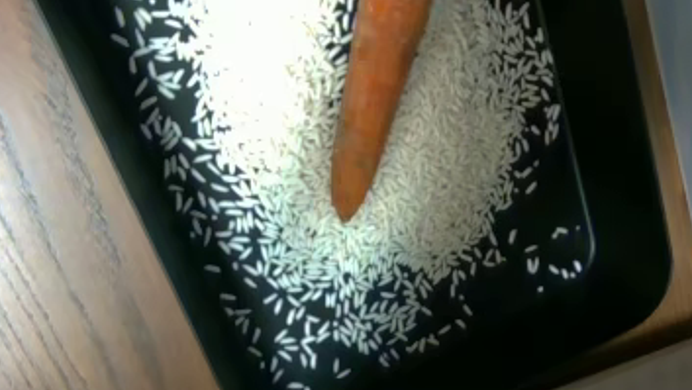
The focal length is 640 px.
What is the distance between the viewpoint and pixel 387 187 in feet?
0.863

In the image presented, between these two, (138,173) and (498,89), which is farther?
(498,89)

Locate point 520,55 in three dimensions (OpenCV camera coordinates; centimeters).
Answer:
(7.3, -5.8, 26.7)

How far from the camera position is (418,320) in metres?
0.277

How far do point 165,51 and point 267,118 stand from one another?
0.140ft

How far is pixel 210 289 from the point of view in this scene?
0.253 meters

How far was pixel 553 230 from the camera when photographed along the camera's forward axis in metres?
0.287

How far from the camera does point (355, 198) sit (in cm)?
25.2

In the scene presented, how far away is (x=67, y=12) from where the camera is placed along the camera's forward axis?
0.738ft

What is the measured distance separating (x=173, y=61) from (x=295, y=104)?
0.151 feet

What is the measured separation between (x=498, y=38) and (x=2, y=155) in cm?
19.3

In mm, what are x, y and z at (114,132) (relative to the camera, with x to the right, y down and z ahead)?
(-82, -22, 232)

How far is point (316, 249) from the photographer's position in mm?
260

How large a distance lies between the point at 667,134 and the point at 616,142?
5.0 cm

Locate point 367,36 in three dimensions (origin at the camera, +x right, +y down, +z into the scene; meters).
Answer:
(0.008, -0.057, 0.234)

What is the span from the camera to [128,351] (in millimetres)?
253

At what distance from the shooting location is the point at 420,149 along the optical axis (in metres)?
0.264

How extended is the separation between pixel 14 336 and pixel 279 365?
101 millimetres

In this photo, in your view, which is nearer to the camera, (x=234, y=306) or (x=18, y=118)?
(x=18, y=118)

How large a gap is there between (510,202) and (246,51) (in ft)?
0.422

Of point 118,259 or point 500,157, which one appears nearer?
point 118,259
